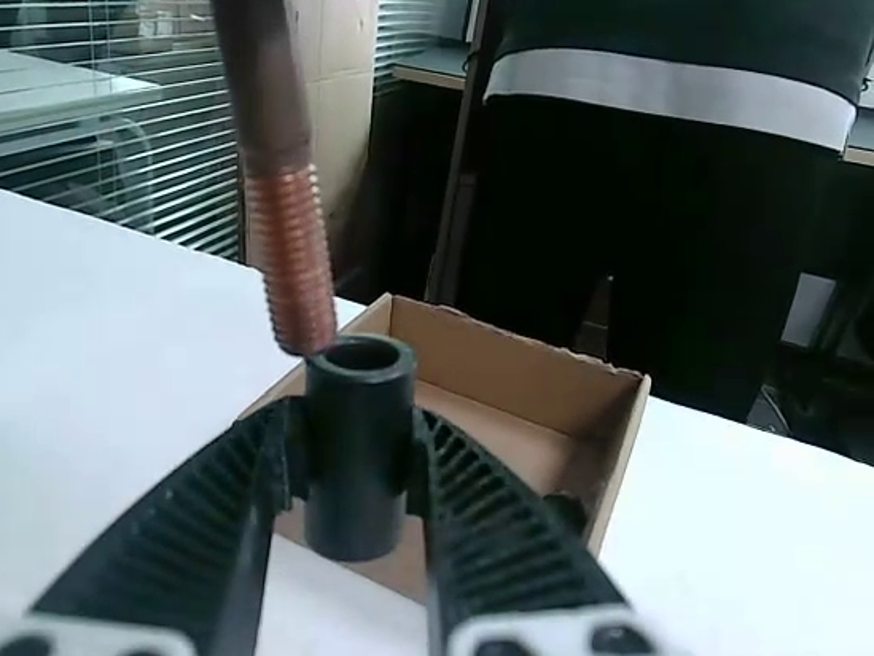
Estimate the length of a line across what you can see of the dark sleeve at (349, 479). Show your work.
True size ≈ 4.3 cm
Edge pixels: (335, 561), (374, 335)
Size in pixels = √((374 - 335)² + (561 - 335)²) = 229 px
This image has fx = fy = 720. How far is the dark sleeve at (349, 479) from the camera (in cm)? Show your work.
Depth = focal length × true size / size in pixels = 720 × 4.3 / 229 = 13.5 cm
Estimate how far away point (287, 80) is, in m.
0.100
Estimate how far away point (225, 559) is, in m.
0.092
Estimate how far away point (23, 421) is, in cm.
36.6
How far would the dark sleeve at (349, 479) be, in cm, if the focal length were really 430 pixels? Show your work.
Depth = focal length × true size / size in pixels = 430 × 4.3 / 229 = 8.1 cm
